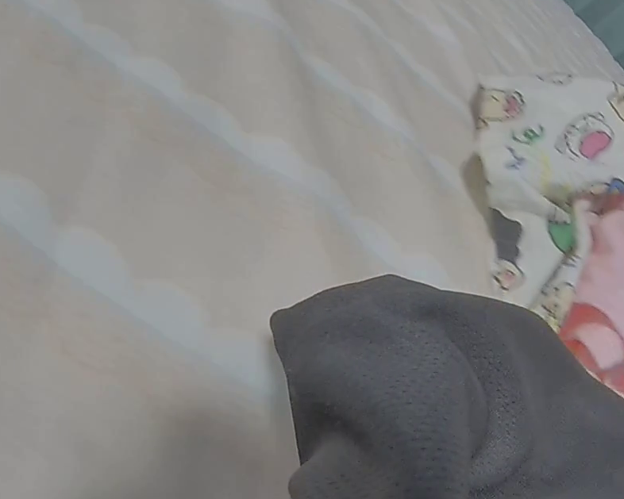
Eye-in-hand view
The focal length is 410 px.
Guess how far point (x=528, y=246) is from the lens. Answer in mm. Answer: About 208 millimeters
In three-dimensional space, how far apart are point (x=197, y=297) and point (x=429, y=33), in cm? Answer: About 27.8 centimeters
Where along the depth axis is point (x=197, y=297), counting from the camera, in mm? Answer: About 131 millimeters
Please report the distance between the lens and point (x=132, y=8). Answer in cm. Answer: About 17.4 centimeters
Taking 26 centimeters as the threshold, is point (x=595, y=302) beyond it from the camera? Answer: No
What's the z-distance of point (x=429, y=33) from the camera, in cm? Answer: About 29.8 centimeters
